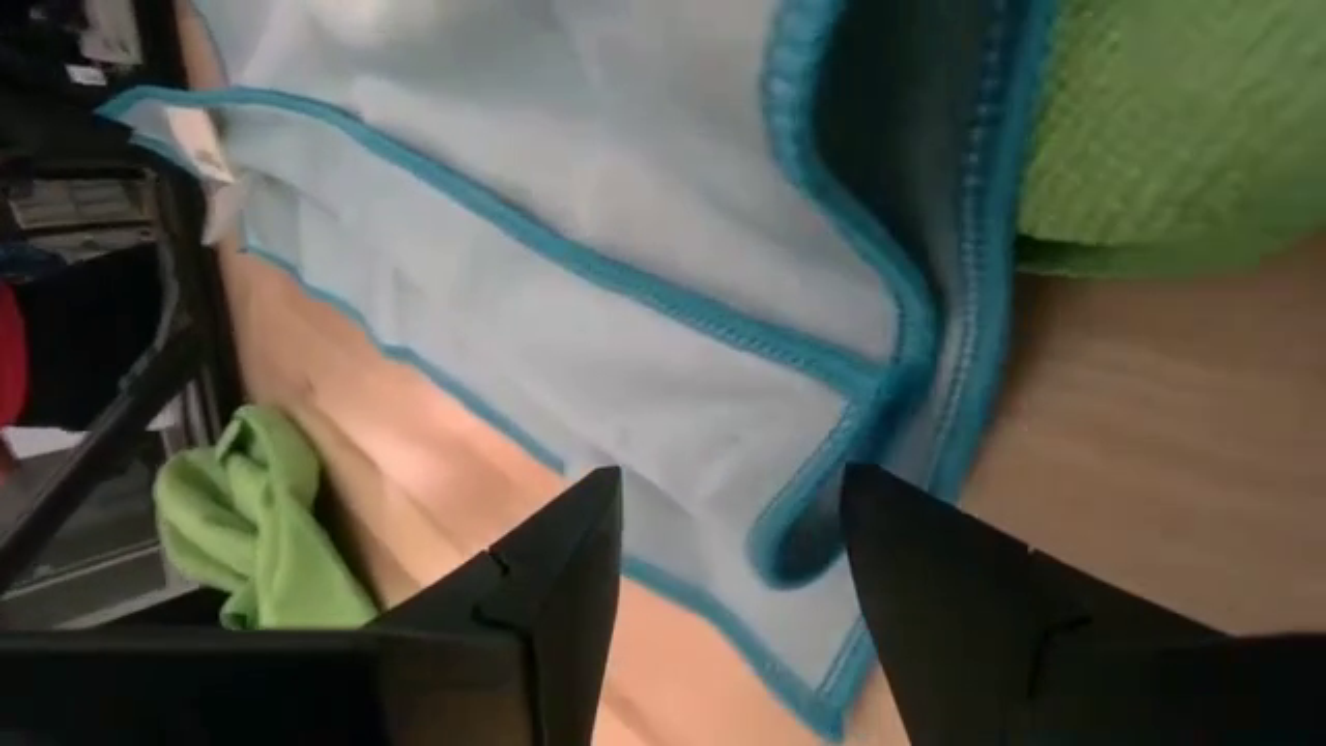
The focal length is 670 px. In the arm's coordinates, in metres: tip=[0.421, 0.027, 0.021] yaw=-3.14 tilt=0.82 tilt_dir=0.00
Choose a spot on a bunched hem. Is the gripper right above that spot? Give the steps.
Bunched hem: at (881, 423)
Spot straight below the gripper: (810, 453)
Offset right in the image: about 0.013 m
Offset up in the image: about 0.010 m
Image right, in the arm's axes = (cos(yaw), sin(yaw)) = (cos(-3.14), sin(-3.14)) = (-1.000, -0.002)
Image up, in the arm's axes = (-sin(yaw), cos(yaw)) = (0.002, -1.000)
Move = offset right * image right + offset up * image up = 0.013 * (-1.000, -0.002) + 0.010 * (0.002, -1.000) = (-0.013, -0.010) m
New position = tip + move = (0.421, 0.027) + (-0.013, -0.010) = (0.408, 0.017) m
Distance to move = sqrt((-0.013)^2 + (-0.010)^2) = 0.016 m
Lined up (within 0.02 m)? 0.016 < 0.02, so yes
